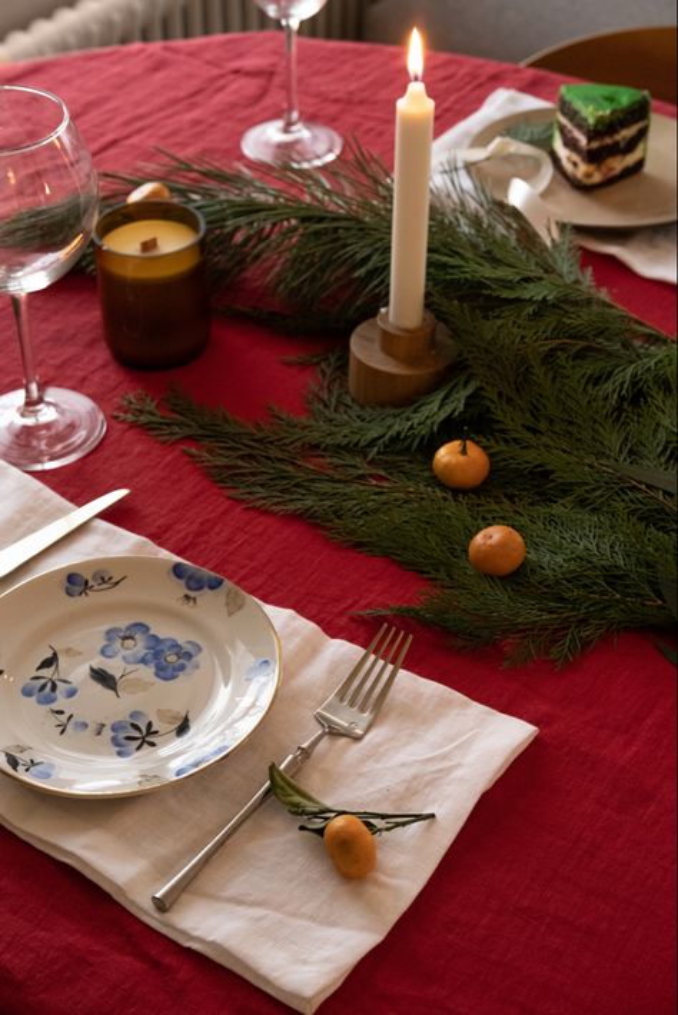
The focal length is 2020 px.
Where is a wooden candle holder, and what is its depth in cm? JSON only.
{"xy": [398, 360], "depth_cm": 126.3}
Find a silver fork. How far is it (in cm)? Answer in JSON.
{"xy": [333, 721], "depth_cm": 106.4}
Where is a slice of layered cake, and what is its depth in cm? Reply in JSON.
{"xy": [600, 133], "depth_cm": 144.2}
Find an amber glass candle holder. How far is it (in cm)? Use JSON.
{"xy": [152, 283], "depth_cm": 127.4}
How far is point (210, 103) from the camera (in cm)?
163.4
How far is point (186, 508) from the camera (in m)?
1.209
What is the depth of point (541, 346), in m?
1.248
